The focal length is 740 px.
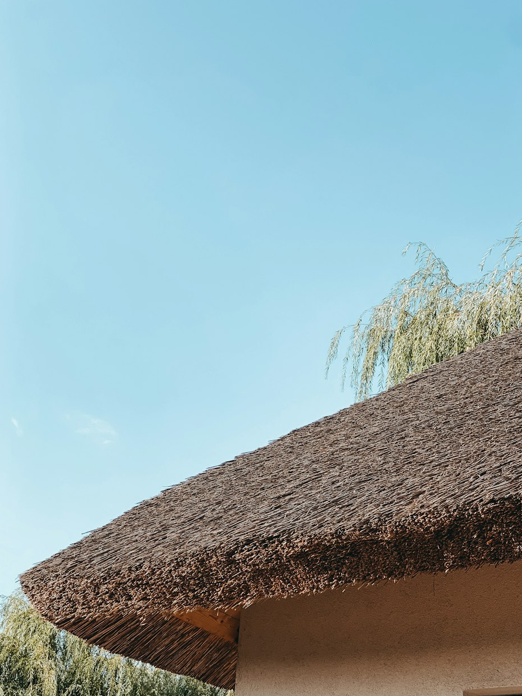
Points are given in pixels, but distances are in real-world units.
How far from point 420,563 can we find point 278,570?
0.46 metres

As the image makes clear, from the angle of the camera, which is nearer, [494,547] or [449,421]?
[494,547]

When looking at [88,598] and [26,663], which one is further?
[26,663]

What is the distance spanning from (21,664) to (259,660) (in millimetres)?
5803

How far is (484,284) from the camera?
23.7ft

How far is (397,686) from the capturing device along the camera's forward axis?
2.66 meters

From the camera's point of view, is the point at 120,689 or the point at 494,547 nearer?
the point at 494,547

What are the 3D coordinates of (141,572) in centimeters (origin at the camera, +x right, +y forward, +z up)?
(-42, 262, -79)

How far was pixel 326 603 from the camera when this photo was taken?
300cm

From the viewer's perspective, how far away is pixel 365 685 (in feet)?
9.01

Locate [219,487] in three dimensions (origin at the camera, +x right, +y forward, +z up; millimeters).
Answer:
(-189, 3396, -638)

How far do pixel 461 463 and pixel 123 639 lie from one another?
2038 mm

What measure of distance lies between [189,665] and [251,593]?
197cm

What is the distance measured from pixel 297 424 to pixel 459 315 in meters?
3.26

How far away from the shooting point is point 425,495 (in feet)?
6.89

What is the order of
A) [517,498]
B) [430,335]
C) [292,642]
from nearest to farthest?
1. [517,498]
2. [292,642]
3. [430,335]

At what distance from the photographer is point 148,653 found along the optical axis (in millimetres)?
3746

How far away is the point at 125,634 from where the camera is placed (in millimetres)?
3461

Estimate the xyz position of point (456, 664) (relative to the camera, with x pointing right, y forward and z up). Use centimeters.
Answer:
(67, 255, -109)

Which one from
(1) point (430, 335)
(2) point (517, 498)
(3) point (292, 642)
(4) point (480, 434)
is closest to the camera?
(2) point (517, 498)

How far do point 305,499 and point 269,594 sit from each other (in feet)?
1.13

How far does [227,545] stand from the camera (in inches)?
94.6

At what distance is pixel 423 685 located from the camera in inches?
102
